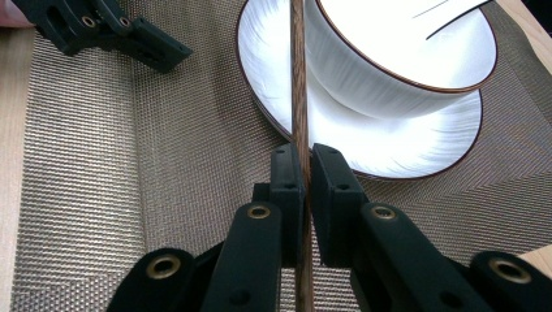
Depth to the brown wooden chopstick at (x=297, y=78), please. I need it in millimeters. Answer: about 112mm
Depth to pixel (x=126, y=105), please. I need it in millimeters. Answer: about 174mm
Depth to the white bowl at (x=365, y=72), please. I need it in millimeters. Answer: about 136mm
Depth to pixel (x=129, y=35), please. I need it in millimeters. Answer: about 148mm
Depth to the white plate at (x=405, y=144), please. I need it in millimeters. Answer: about 199mm
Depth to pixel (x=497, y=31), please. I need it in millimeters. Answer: about 311mm
